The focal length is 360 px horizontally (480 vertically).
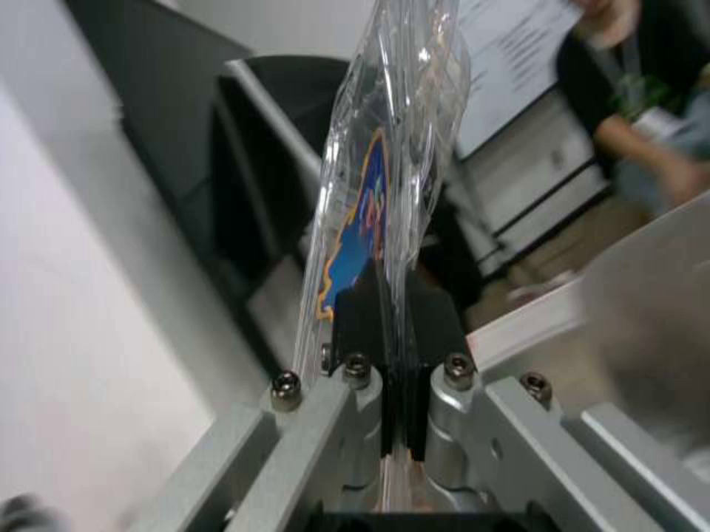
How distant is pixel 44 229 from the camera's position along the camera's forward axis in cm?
72.5

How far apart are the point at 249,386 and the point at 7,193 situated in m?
0.607

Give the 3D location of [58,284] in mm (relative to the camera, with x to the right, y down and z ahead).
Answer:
(-621, 20, 740)

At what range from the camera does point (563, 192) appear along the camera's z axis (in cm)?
250.9

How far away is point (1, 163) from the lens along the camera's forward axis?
0.736m

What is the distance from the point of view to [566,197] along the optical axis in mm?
2515

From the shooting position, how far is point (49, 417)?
2.597 ft

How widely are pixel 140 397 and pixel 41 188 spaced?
37.6 cm

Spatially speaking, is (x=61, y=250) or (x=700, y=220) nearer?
(x=700, y=220)

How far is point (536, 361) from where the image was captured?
0.350 metres

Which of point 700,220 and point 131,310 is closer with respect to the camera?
point 700,220

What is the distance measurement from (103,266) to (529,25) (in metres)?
2.332

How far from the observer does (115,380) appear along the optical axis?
2.481 ft

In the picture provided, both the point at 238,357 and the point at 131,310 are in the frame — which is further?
the point at 238,357

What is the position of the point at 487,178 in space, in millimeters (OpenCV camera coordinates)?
(926, -489, 2496)

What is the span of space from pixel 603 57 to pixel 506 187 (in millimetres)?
1127

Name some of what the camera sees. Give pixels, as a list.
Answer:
- takeout container (385, 148)

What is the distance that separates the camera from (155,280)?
0.816 m
